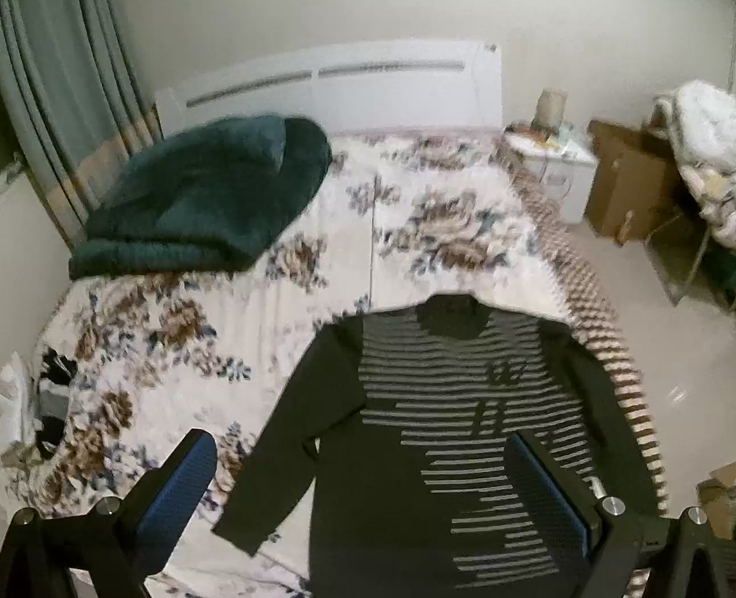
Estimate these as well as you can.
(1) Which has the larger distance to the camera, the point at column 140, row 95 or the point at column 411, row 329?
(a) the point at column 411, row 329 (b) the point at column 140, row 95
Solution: b
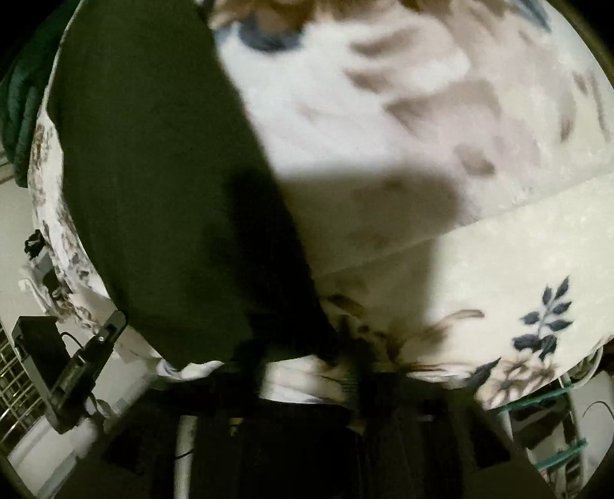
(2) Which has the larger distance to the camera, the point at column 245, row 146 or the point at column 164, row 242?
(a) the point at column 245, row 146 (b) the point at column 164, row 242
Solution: b
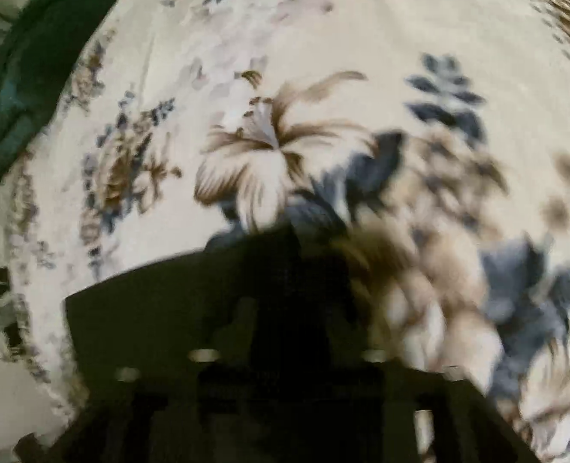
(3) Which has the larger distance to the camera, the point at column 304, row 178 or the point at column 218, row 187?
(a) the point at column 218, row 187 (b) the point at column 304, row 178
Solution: a
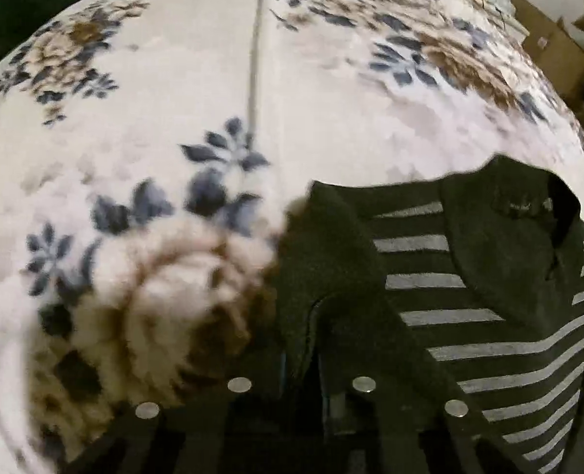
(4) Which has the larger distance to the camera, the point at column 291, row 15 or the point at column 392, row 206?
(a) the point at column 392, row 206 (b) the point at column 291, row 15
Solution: b
